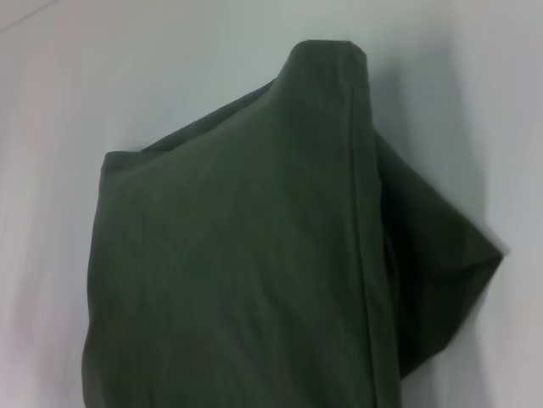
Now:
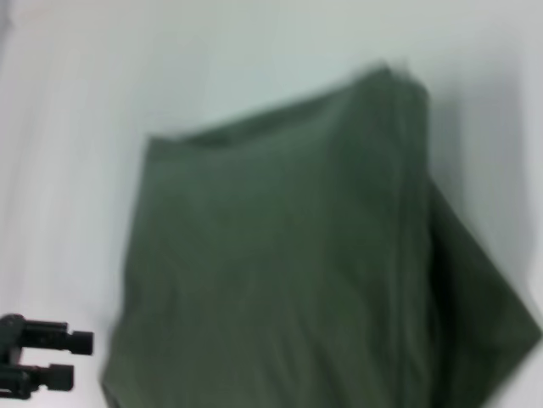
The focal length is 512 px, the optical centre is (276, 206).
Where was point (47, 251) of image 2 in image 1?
[14, 256]
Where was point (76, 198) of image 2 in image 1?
[41, 202]
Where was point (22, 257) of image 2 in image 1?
out of view
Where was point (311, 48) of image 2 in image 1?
[261, 39]
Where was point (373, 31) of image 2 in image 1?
[317, 20]
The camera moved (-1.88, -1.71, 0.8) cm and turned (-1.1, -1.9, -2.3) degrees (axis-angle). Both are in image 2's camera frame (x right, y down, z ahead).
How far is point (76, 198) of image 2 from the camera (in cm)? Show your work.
Match in image 1: (41, 202)
Lens distortion: small
With the camera's turn undone = (41, 202) rotated by (1.1, 1.9, 2.3) degrees = (62, 183)
Parallax in y = 183 - 198 = -15 px
Pixels from centre = 183 - 206 = -23 px
Depth = (focal length * move down - pixels from centre * move ahead) / parallax = (512 * (-1.71) - (-23) * 0.8) / (-15) = (-875.52 - (-18.4)) / (-15) = -857.12 / (-15) = 57.1 cm
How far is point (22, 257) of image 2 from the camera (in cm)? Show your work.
Match in image 1: out of view, so can't triangulate
Depth by eye ≈ 63.6 cm
